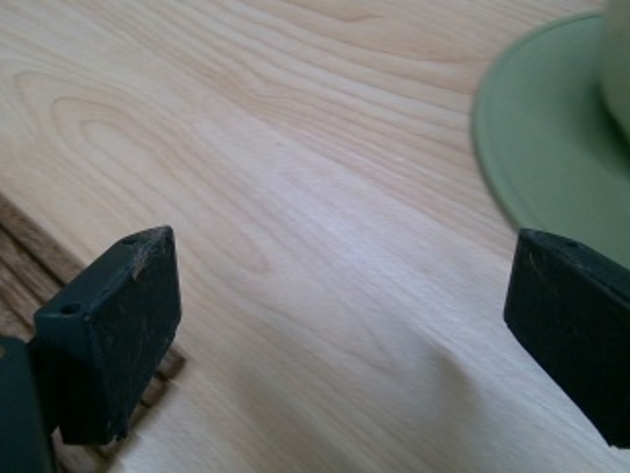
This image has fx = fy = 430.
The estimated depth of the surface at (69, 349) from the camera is 61 mm.
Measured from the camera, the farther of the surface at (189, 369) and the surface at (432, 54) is the surface at (432, 54).
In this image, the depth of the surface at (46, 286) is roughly 132 mm.
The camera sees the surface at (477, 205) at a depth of 145 mm.
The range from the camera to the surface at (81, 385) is 63 mm.
